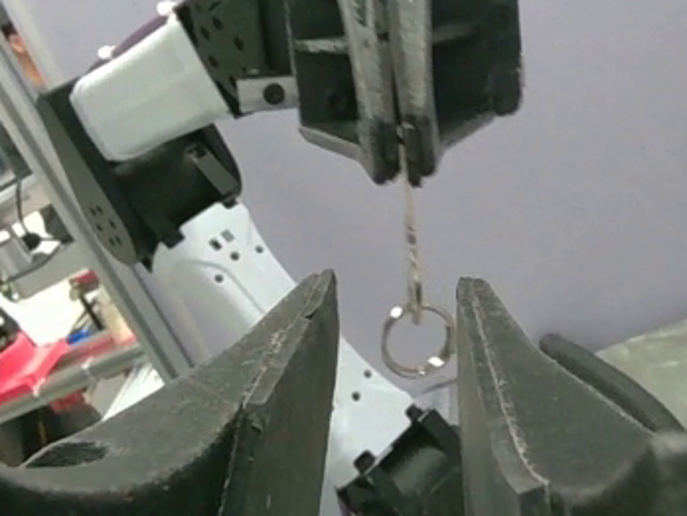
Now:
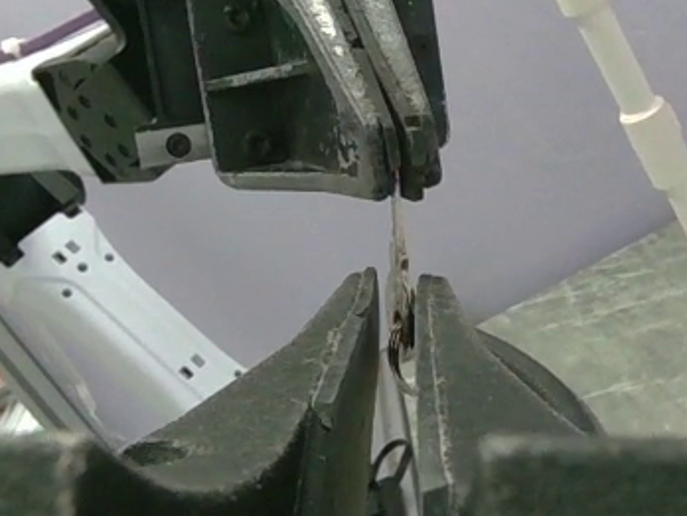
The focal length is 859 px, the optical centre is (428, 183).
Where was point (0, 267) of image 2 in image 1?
[162, 248]
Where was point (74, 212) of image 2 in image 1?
[231, 203]
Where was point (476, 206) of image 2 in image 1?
[606, 233]
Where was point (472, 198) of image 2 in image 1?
[602, 225]
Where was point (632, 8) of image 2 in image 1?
out of view
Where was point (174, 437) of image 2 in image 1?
on the gripper
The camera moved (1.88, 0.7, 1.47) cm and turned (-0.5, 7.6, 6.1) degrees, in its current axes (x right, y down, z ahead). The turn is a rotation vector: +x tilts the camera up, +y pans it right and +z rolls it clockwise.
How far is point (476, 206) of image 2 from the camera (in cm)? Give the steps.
Match in image 1: (606, 233)
Lens distortion: small
Without the rotation = (606, 233) rotated by (0.5, -7.6, -6.1) degrees = (494, 212)
Parallax in x = 494 - 476 = 18 px
Pixels from centre = 494 - 428 = 66 px
Depth = (focal length * move right - pixels from centre * move ahead) / parallax = (859 * 1.88 - 66 * 1.47) / 18 = (1614.92 - 97.02) / 18 = 1517.9 / 18 = 84.3 cm
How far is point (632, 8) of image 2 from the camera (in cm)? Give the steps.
Match in image 1: out of view, so can't triangulate
Estimated depth ≈ 77.9 cm
